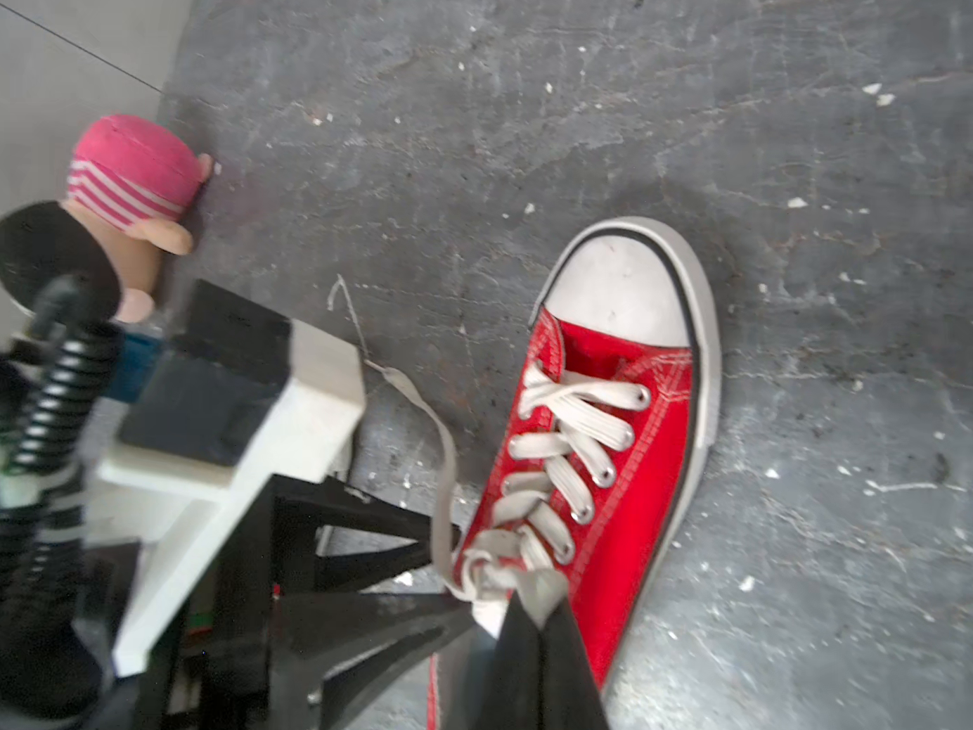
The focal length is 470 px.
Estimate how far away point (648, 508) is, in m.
0.183
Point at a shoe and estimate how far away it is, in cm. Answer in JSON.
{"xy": [611, 425], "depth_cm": 18.1}
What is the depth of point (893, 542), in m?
0.184
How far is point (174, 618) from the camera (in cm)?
14.2
